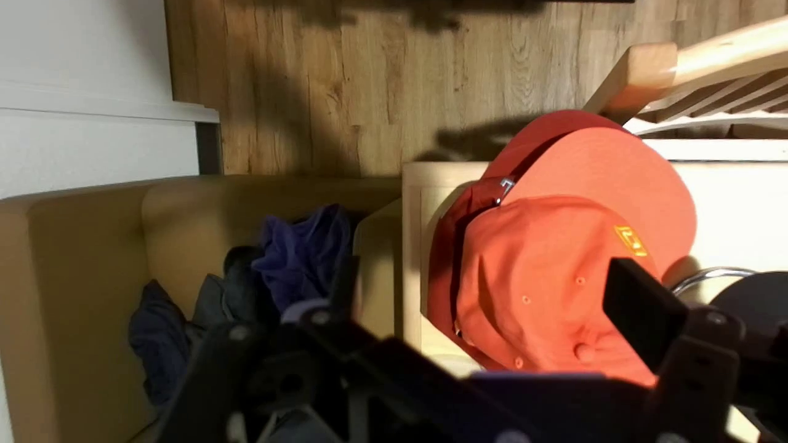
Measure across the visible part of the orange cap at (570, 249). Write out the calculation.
Real size ≈ 21.0 cm
Edges: (464, 237), (675, 261)
Size in pixels = √((675 - 464)² + (261 - 237)²) = 212 px
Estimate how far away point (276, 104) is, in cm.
132.0
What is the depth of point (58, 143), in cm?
87.5
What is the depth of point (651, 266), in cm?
38.3
